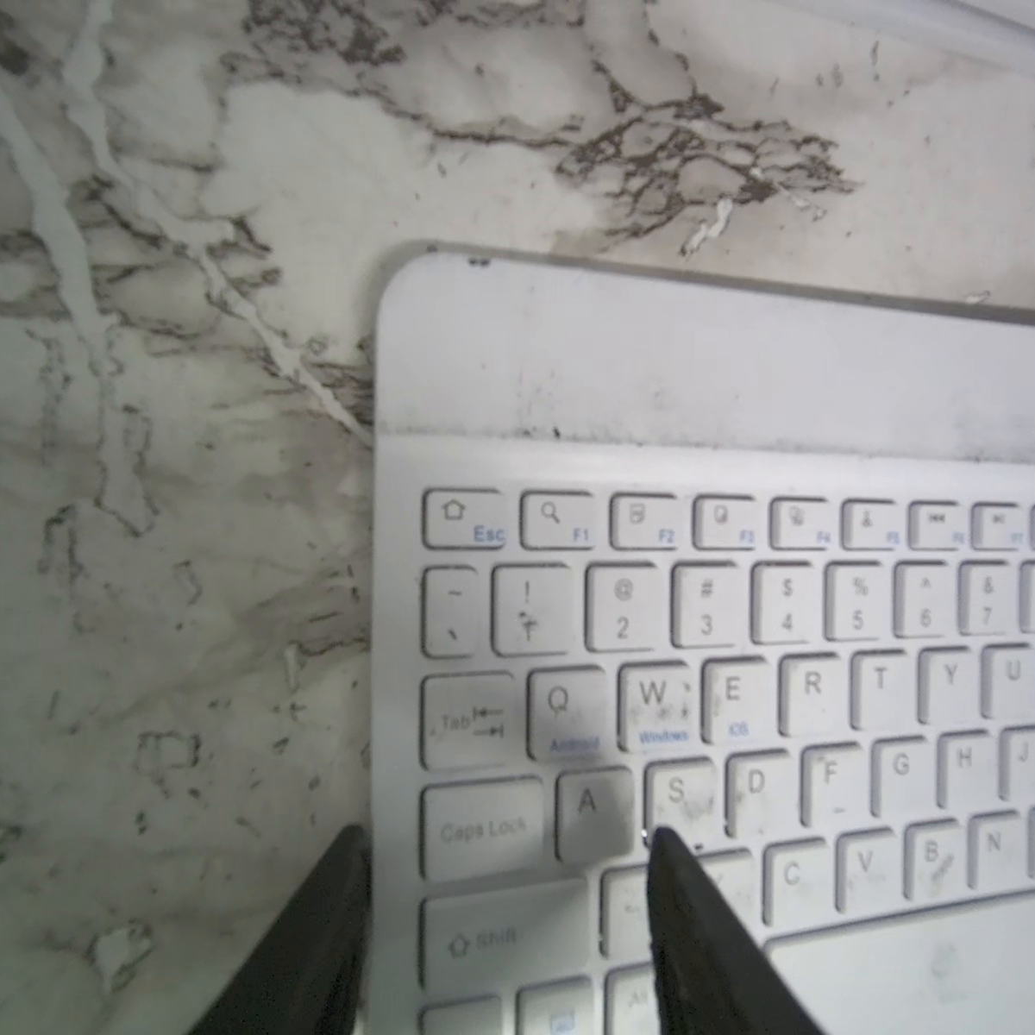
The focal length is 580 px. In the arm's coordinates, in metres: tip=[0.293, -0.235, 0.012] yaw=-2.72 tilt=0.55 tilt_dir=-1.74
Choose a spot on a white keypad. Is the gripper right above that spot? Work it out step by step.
White keypad: at (819, 682)
Where the gripper would land: (501, 854)
Error right in the image ≈ 0.059 m
Error up in the image ≈ 0.023 m
Image right, in the arm's axes = (cos(yaw), sin(yaw)) = (cos(-2.72), sin(-2.72)) = (-0.912, -0.409)
Image up, in the arm's axes = (-sin(yaw), cos(yaw)) = (0.409, -0.912)
Move = error right · image right + error up · image up = 0.059 · (-0.912, -0.409) + 0.023 · (0.409, -0.912) = (-0.044, -0.045) m
Goal = tip + move = (0.293, -0.235) + (-0.044, -0.045) = (0.249, -0.280) m
Distance to move = √((-0.044)² + (-0.045)²) = 0.063 m
Lined up (within 0.02 m)? 0.063 ≥ 0.02, so no
